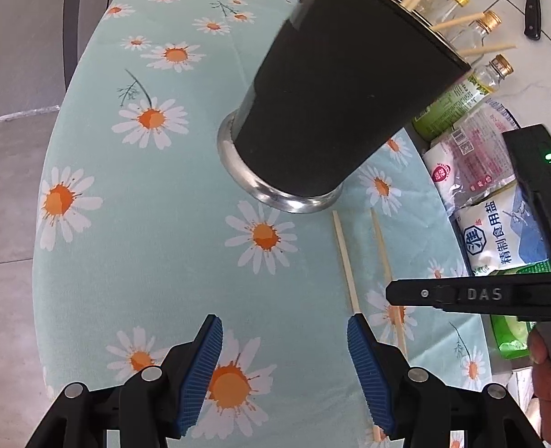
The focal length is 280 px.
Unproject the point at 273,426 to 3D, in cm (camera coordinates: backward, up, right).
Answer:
(-14.1, -12.4, -0.3)

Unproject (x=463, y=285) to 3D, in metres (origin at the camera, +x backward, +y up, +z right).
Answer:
(-0.117, -0.029, 0.096)

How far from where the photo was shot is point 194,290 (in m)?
0.162

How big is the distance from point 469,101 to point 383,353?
16.55 inches

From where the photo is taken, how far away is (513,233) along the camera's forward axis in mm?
265

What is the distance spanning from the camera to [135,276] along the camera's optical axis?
0.150m

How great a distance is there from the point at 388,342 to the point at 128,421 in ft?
0.682

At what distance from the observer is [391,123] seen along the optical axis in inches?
5.87

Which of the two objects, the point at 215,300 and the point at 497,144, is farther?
the point at 497,144

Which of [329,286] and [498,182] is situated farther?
[498,182]

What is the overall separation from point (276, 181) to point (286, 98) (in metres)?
0.065

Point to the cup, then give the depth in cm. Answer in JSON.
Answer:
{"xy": [349, 97], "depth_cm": 13.3}

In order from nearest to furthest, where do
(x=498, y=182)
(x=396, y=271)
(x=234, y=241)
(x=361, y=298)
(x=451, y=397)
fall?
1. (x=451, y=397)
2. (x=234, y=241)
3. (x=361, y=298)
4. (x=396, y=271)
5. (x=498, y=182)

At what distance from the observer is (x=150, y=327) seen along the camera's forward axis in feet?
0.463

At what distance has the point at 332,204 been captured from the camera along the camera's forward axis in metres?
0.241

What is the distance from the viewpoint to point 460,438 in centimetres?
18.6

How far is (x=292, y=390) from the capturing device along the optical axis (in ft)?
0.515

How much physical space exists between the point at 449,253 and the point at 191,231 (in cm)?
29.6
